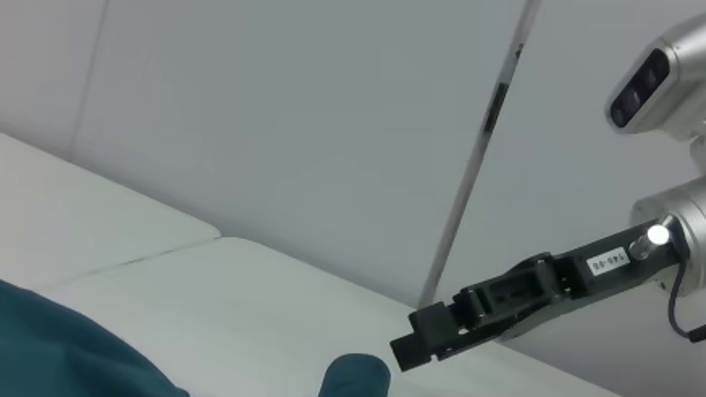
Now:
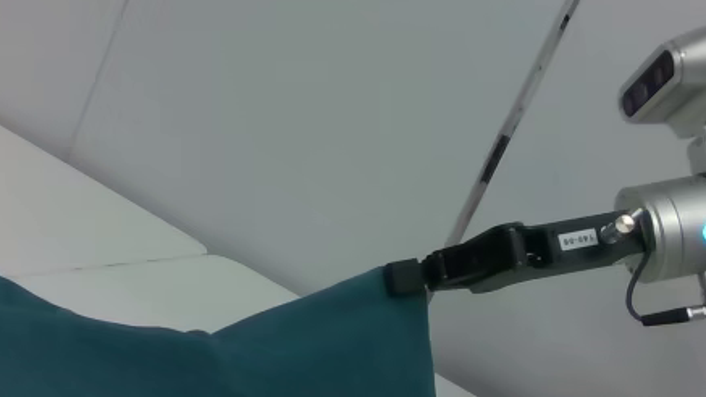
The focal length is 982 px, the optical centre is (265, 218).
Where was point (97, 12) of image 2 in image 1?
[82, 7]
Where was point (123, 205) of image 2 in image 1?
[132, 199]
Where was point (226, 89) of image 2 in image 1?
[220, 70]
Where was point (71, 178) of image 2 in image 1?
[78, 177]
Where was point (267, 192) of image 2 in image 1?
[273, 169]
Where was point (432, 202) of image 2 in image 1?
[438, 160]
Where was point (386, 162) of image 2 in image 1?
[389, 125]
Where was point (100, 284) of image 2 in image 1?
[119, 286]
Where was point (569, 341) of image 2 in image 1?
hidden
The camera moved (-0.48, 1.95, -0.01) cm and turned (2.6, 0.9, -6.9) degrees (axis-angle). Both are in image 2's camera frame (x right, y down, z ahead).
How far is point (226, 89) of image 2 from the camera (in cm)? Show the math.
In image 1: (220, 70)
Lens distortion: small
Corrected for the turn = (220, 70) rotated by (-2.6, -0.9, 6.9) degrees = (220, 110)
Parallax in y = 110 − 89 = 21 px
Pixels from centre = 110 − 218 = -108 px
Depth = (focal length × move down − pixels from centre × move ahead) ÷ parallax = (982 × 1.95 − (-108) × (-0.01)) ÷ 21 = (1914.9 − 1.08) ÷ 21 = 1913.82 ÷ 21 = 91.1 cm
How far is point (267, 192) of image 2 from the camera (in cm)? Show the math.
In image 1: (273, 169)
Lens distortion: small
Corrected for the turn = (273, 169) rotated by (-2.6, -0.9, 6.9) degrees = (261, 214)
Parallax in y = 214 − 192 = 22 px
Pixels from centre = 214 − 218 = -4 px
Depth = (focal length × move down − pixels from centre × move ahead) ÷ parallax = (982 × 1.95 − (-4) × (-0.01)) ÷ 22 = (1914.9 − 0.04) ÷ 22 = 1914.86 ÷ 22 = 87.0 cm
